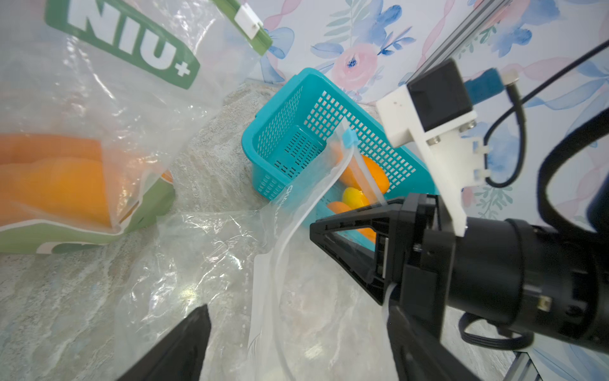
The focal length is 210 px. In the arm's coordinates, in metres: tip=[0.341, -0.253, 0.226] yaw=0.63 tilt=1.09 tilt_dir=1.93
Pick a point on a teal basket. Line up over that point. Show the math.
Teal basket: pixel (311, 113)
Where the gripper would land: (221, 328)
Error right in the picture ≈ 0.112 m
Error up in the picture ≈ 0.373 m
Picture right, in the arm's axes = (cos(yaw), sin(yaw)) = (cos(0.63), sin(0.63)) = (0.808, 0.589)
Picture up, in the arm's axes = (-sin(yaw), cos(yaw)) = (-0.589, 0.808)
Move = error right × picture right + error up × picture up = 0.112 × (0.808, 0.589) + 0.373 × (-0.589, 0.808) = (-0.129, 0.367) m
Goal = tip + move = (0.341, -0.253) + (-0.129, 0.367) = (0.212, 0.114) m
Length of the move = √((-0.129)² + 0.367²) = 0.389 m
Already lined up (within 0.02 m)? 0.389 ≥ 0.02, so no
